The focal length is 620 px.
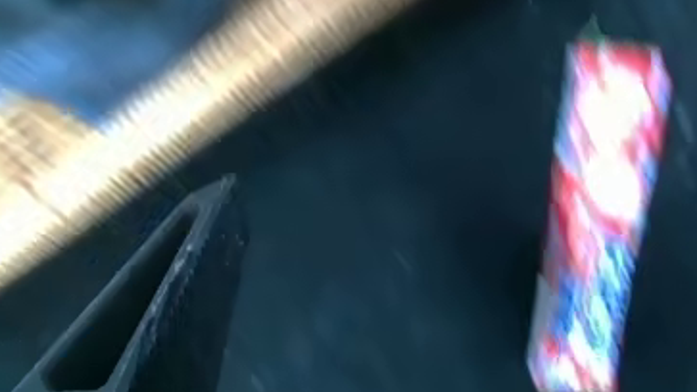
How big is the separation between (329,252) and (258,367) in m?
0.058

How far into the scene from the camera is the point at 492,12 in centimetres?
21.6

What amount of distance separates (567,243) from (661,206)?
4.3 cm

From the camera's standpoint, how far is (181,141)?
238 mm

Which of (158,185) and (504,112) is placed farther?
(158,185)

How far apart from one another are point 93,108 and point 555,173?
0.166 metres

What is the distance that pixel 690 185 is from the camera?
0.725 ft

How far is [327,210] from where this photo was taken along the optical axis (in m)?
0.239

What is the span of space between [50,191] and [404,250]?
0.437ft

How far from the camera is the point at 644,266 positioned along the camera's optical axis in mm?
229

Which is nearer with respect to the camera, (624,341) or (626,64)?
(626,64)

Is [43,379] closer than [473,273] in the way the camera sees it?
Yes

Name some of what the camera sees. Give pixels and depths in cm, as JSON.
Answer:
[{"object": "candy roll", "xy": [600, 221], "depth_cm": 20.9}]

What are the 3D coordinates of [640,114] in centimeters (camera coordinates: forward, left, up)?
(20.2, -10.0, 2.8)

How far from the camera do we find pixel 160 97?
0.226 metres

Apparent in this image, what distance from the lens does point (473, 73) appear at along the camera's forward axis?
0.728 ft

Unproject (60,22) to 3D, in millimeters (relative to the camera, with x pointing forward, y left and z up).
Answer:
(194, 84, 51)

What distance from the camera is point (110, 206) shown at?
249 mm
